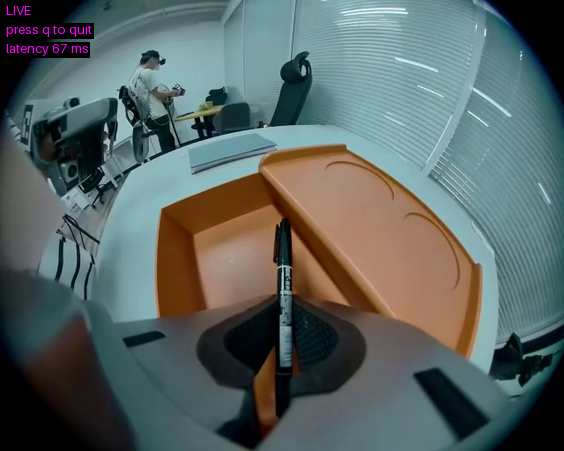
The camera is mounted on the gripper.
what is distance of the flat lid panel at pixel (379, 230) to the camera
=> ~0.09 metres
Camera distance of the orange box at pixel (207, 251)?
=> ~0.14 metres
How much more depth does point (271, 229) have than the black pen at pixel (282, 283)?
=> ~0.06 metres
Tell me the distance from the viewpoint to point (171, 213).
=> ~0.12 metres
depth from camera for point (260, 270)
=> ~0.13 metres
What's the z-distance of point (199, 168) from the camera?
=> ~0.25 metres
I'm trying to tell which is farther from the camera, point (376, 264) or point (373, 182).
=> point (373, 182)
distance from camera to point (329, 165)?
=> ~0.15 metres
